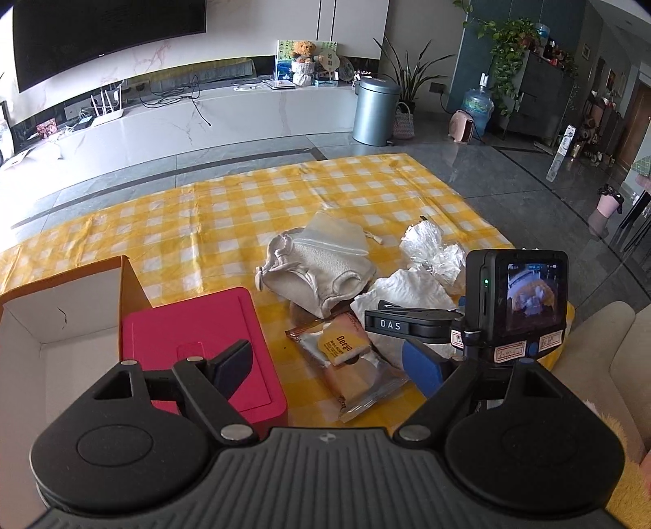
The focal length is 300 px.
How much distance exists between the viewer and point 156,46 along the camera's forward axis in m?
1.14

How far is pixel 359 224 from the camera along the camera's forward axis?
1.661ft

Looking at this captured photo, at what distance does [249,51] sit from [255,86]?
24.0 centimetres

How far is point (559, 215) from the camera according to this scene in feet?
4.95

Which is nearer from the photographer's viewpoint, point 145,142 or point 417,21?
point 145,142

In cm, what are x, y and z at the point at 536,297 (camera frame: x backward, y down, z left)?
(-16.3, 1.7, -13.6)

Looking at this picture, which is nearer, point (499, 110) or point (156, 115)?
point (156, 115)

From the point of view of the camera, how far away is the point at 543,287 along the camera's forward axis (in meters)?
0.16

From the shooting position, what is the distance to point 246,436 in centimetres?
5.7

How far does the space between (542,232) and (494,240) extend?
1.18 meters

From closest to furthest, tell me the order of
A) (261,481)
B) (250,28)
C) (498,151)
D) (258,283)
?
(261,481), (258,283), (250,28), (498,151)

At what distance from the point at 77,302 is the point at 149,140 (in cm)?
145.7

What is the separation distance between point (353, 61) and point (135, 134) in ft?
4.72

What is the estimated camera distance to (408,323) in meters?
0.23

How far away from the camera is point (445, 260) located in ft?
1.28

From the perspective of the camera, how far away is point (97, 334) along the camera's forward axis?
0.31 meters

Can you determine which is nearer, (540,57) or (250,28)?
(250,28)

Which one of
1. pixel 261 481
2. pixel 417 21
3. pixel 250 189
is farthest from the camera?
pixel 417 21

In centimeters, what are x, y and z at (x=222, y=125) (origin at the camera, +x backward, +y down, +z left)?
(-147.1, -80.6, 57.4)

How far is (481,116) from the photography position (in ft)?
6.82

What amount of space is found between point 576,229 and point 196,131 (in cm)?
233.9

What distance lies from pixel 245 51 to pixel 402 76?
1020 millimetres

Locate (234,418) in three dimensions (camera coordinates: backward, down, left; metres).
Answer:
(-0.064, 0.035, 0.022)
